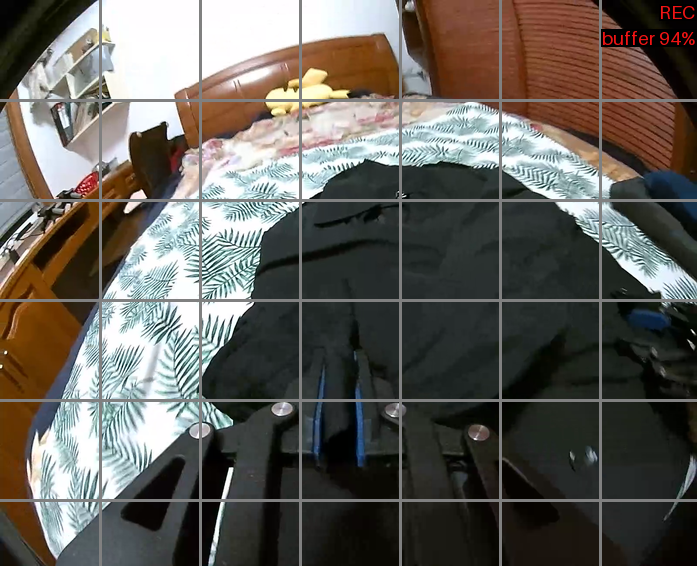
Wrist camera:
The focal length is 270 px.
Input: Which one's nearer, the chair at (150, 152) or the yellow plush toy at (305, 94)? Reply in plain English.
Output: The chair is closer to the camera.
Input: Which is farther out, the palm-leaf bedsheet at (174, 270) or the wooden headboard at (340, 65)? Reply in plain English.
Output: The farther one is the wooden headboard.
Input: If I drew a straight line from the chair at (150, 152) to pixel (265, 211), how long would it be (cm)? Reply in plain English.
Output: About 93.4 cm.
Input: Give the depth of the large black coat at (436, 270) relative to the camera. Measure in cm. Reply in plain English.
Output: Somewhere near 26.0 cm.
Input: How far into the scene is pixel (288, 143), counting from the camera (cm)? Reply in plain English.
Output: That's 92.2 cm.
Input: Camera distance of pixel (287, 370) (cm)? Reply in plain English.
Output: The camera is 20.1 cm from pixel (287, 370).
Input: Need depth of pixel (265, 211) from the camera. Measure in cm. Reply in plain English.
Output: The camera is 47.9 cm from pixel (265, 211).
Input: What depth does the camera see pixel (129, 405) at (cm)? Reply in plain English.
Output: 22.3 cm.
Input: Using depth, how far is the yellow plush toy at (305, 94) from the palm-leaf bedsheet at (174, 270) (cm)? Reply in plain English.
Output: Roughly 130.8 cm.
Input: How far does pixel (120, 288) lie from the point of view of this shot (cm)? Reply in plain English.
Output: Depth: 44.1 cm.
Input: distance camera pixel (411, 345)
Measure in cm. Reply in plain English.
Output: 19.7 cm.
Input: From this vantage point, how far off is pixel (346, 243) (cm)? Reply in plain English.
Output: 31.9 cm, roughly.
